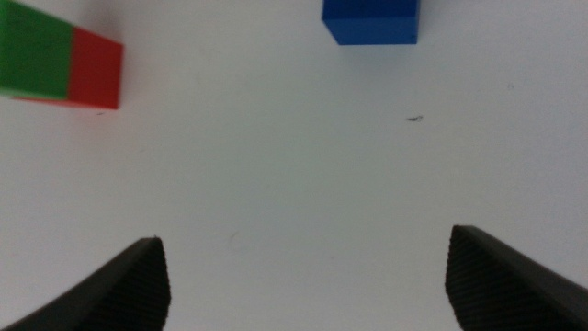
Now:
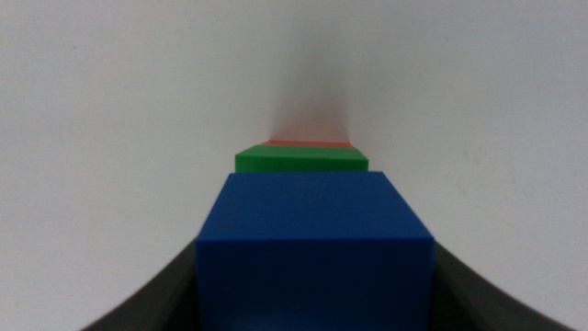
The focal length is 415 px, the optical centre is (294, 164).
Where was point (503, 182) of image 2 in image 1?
[245, 68]
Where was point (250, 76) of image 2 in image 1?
out of view
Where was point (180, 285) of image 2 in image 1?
on the gripper
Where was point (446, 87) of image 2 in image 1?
out of view
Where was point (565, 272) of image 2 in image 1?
[296, 149]
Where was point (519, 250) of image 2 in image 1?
[258, 127]
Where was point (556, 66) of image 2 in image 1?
out of view
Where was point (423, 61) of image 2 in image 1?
out of view
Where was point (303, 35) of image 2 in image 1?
out of view
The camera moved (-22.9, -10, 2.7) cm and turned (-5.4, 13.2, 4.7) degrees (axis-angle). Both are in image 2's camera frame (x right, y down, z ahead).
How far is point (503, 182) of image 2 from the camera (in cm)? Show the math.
In image 1: (245, 68)
Lens distortion: small
Corrected for the turn = (245, 68) rotated by (5.4, -13.2, -4.7) degrees = (130, 27)
Parallax in x = 130 - 503 = -373 px
Pixels from centre = 130 - 294 = -164 px
Depth = (focal length × move right - pixels from centre × move ahead) / parallax = (415 × (-22.9) - (-164) × 2.7) / (-373) = (-9503.5 - (-442.8)) / (-373) = -9060.7 / (-373) = 24.3 cm
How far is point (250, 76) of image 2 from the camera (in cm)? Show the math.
In image 1: out of view, so can't triangulate
Depth by eye ≈ 24.1 cm
